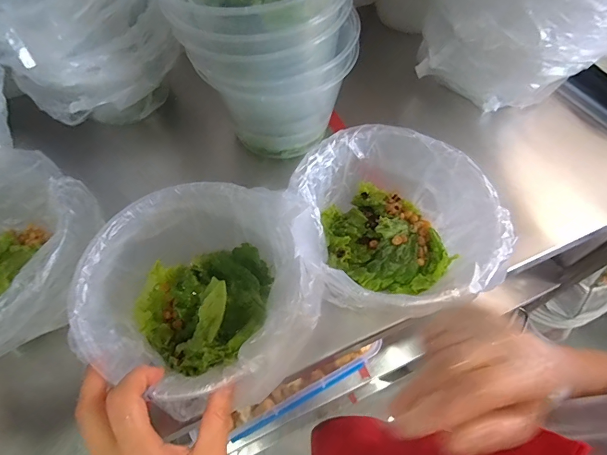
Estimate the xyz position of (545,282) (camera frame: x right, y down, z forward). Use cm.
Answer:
(57.2, 13.1, 90.5)

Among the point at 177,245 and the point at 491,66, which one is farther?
the point at 491,66

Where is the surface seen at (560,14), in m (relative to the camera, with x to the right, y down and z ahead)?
(0.237, -0.197, 0.355)

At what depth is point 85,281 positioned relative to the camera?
288 mm

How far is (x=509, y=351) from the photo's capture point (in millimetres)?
219

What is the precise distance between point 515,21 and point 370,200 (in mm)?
218

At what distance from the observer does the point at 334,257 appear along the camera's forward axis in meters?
0.364

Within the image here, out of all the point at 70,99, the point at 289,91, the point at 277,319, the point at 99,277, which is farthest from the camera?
the point at 70,99

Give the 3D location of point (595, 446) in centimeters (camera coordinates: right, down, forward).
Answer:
(16.4, 12.3, 21.6)

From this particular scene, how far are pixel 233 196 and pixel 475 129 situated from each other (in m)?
0.378

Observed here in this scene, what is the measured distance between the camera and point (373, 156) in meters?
0.381

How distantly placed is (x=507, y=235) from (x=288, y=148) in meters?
0.245

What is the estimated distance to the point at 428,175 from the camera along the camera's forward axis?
14.76 inches

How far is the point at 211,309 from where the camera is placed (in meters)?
0.308

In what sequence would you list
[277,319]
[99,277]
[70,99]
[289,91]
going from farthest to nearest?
[70,99] → [289,91] → [99,277] → [277,319]

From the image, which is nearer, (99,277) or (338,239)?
(99,277)

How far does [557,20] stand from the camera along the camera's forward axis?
0.360m

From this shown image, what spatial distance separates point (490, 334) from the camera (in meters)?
0.230

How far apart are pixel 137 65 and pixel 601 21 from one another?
1.516 ft

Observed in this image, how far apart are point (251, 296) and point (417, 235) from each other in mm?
176

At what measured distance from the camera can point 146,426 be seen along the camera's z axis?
225 mm

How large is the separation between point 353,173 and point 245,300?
0.545 ft

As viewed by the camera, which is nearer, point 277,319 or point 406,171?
point 277,319
